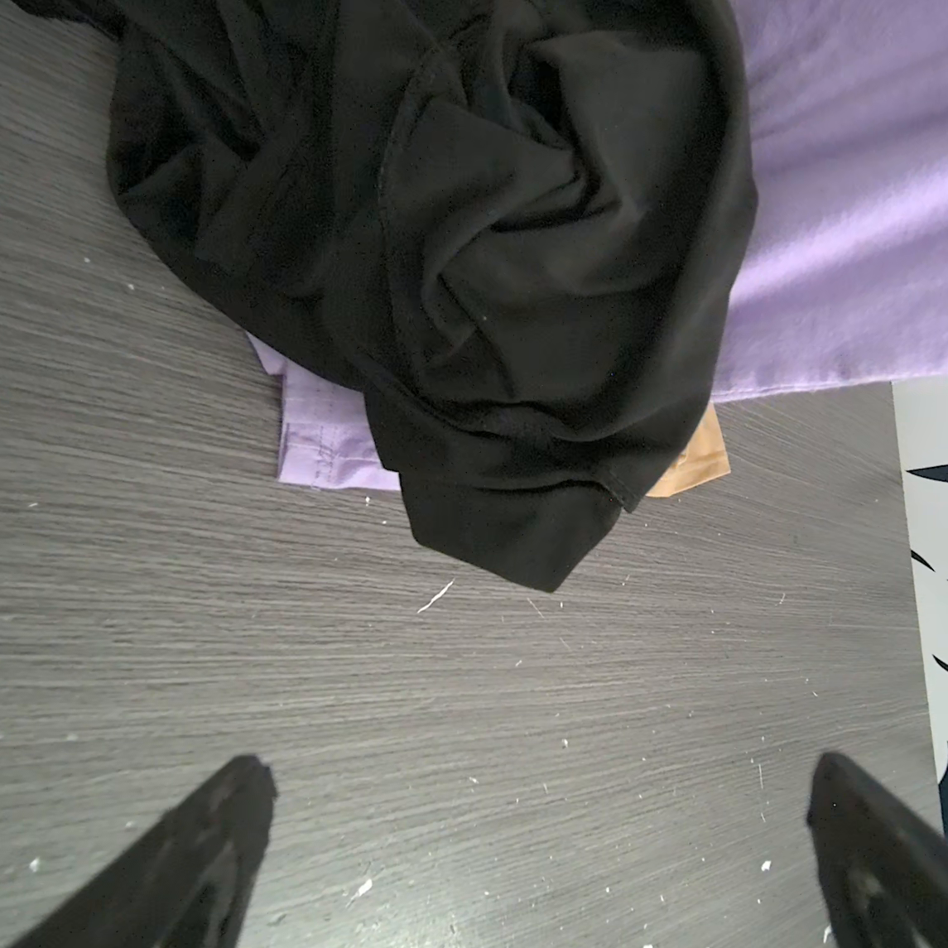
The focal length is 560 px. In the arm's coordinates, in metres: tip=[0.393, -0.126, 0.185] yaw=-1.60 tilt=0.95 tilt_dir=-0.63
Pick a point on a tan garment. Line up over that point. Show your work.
Tan garment: at (703, 462)
Spot straight below the gripper: (259, 709)
Error right in the image: about 0.302 m
Error up in the image: about 0.150 m
Image right, in the arm's axes = (cos(yaw), sin(yaw)) = (cos(-1.60), sin(-1.60)) = (-0.029, -1.000)
Image up, in the arm's axes = (-sin(yaw), cos(yaw)) = (1.000, -0.029)
Move = error right * image right + error up * image up = 0.302 * (-0.029, -1.000) + 0.150 * (1.000, -0.029) = (0.141, -0.306) m
Target = tip + move = (0.393, -0.126) + (0.141, -0.306) = (0.534, -0.432) m
Distance to move = sqrt(0.141^2 + (-0.306)^2) = 0.337 m
Lined up already (within 0.02 m)? 0.337 >= 0.02, so no
